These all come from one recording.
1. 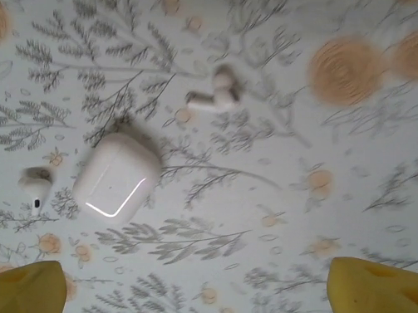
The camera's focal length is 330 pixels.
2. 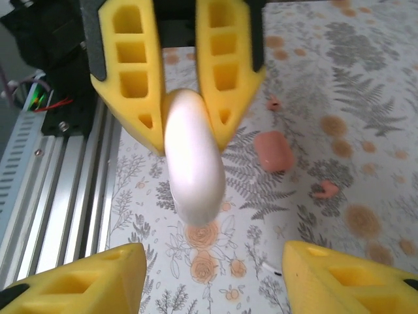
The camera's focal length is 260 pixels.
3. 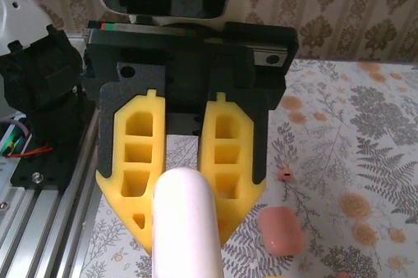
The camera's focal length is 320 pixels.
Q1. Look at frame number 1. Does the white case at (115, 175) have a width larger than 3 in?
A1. no

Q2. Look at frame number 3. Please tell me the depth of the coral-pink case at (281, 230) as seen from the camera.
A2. The coral-pink case at (281, 230) appears at a camera distance of 14.0 in.

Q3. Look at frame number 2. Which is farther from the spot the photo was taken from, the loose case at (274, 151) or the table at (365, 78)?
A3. Comparing the loose case at (274, 151) with the table at (365, 78), the object at greater depth is the table.

